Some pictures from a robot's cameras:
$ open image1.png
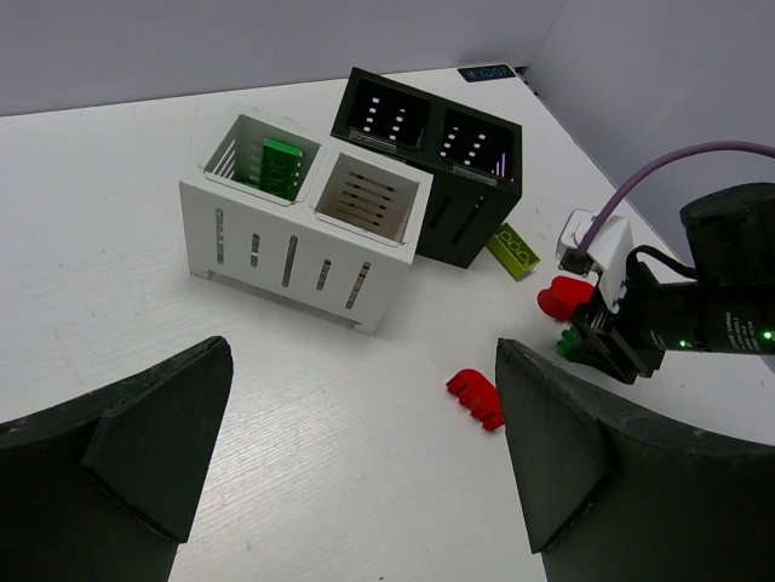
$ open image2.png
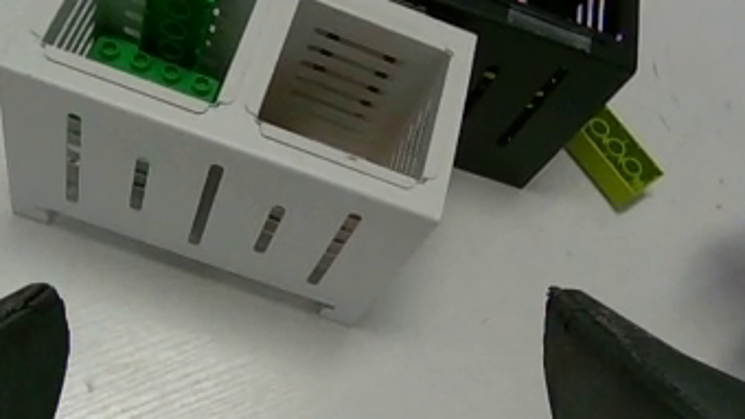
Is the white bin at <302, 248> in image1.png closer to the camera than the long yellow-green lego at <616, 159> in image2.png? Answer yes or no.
Yes
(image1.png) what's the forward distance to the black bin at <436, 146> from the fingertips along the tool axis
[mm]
315
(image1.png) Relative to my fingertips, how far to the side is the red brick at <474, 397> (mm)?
right: 96
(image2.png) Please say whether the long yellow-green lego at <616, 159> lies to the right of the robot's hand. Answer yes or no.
Yes
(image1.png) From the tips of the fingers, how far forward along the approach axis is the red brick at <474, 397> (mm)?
128
